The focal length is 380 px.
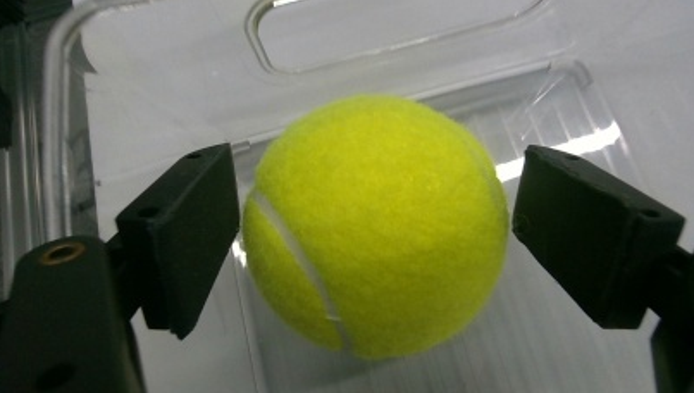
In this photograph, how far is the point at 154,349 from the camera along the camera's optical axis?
12.4 centimetres

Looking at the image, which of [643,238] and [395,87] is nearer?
[643,238]

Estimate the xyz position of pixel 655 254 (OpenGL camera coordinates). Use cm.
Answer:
(5.9, -1.1, -6.9)

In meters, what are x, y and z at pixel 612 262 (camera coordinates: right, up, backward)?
(0.053, -0.013, -0.073)

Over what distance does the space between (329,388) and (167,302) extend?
0.07 metres

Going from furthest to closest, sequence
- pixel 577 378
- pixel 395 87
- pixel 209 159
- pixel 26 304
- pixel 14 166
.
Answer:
1. pixel 14 166
2. pixel 395 87
3. pixel 577 378
4. pixel 209 159
5. pixel 26 304

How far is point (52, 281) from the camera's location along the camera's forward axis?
62 millimetres

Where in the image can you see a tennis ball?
(376, 226)

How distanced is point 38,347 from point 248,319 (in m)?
0.08

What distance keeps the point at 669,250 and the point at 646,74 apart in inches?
4.02

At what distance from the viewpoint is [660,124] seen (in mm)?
132

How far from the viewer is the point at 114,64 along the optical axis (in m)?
0.16

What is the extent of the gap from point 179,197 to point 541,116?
124 millimetres

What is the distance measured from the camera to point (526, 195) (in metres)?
0.10

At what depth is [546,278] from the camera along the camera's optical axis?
0.12 m

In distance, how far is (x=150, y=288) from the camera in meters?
0.07

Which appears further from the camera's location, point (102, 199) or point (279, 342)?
point (102, 199)

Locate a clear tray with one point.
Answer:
[161,71]

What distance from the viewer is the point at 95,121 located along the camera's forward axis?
0.514 ft
